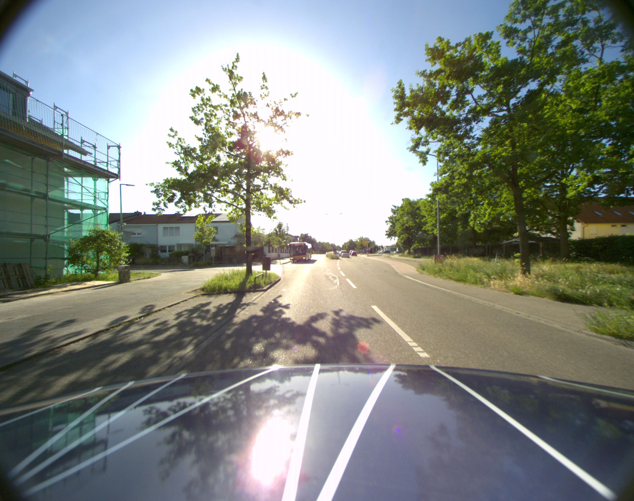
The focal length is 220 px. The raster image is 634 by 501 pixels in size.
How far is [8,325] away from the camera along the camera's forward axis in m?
4.95

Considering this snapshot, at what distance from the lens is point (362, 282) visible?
38.9 feet

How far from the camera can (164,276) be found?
14.1 meters

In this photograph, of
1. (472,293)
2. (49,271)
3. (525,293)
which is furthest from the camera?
(49,271)

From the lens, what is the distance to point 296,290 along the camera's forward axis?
371 inches

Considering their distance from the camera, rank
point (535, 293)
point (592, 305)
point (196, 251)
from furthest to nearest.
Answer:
1. point (196, 251)
2. point (535, 293)
3. point (592, 305)

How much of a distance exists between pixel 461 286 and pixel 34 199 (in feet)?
67.4

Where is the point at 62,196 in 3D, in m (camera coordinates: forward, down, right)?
(12.28, -3.11, -14.09)

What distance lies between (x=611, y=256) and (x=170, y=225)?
4688 centimetres

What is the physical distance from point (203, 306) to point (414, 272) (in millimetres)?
16637

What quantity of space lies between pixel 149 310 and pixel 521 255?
12.9m

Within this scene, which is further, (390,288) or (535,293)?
(390,288)

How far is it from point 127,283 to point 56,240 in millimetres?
4737

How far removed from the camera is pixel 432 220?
2918 cm

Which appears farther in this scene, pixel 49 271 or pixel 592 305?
pixel 49 271

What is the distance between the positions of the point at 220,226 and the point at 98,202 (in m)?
21.1

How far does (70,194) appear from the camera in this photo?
11749 millimetres

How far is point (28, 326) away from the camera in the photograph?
4.91 meters

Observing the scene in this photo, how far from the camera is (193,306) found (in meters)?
6.91

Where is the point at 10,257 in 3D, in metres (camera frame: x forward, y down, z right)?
(10.16, 0.19, -14.04)

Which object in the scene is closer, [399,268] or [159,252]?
[399,268]

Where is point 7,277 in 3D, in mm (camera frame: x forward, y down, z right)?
(9136, 996, -12732)

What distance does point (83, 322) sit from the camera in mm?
5119
